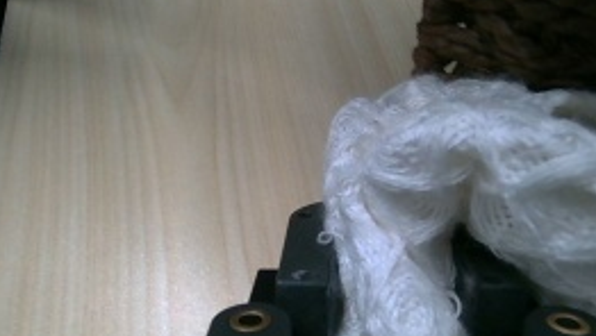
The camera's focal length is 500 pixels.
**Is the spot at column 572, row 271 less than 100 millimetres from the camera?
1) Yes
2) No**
1) Yes

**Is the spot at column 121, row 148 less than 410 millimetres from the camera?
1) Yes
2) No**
1) Yes

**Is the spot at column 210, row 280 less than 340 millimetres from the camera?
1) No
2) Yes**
2) Yes

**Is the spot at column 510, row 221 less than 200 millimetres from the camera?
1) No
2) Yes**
2) Yes

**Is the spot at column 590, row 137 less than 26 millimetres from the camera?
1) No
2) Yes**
1) No

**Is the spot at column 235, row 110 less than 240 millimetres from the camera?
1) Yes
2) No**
1) Yes

